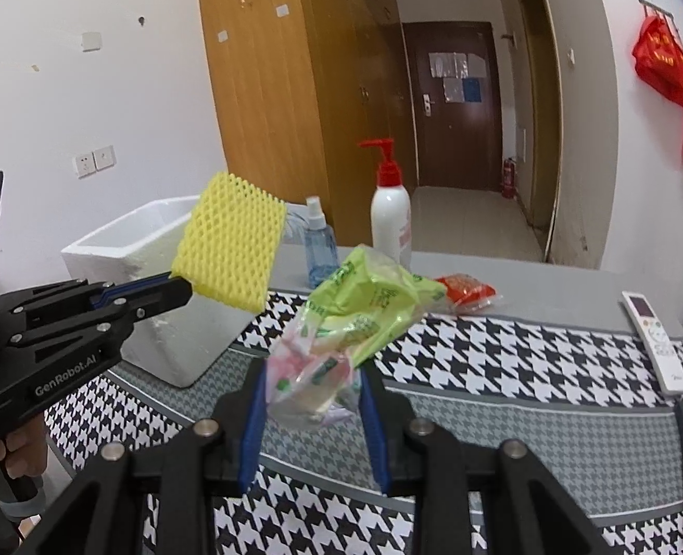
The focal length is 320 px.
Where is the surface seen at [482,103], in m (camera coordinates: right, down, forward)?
(1.633, -1.943, 2.958)

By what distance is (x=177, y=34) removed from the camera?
3.476 ft

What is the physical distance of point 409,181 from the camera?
326.2cm

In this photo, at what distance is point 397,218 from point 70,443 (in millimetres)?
444

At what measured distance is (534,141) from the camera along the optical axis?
211.6cm

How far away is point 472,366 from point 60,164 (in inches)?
51.46

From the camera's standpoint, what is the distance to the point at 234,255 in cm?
20.4

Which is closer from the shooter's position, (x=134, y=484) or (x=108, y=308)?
(x=134, y=484)

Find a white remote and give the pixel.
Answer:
[655,341]

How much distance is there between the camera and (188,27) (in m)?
1.101

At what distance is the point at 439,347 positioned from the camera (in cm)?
32.4

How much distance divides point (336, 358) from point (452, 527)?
0.071m

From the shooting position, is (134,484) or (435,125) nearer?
(134,484)

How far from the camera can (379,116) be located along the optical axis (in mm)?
2129

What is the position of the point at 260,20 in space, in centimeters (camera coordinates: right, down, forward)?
(-34.6, -121.8, 110.0)

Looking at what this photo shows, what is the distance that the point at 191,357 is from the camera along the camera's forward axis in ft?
0.969

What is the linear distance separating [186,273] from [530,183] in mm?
3007

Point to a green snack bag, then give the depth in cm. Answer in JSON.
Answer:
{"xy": [364, 310], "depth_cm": 11.7}

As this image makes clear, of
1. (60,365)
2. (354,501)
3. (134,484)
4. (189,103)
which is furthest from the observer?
(189,103)
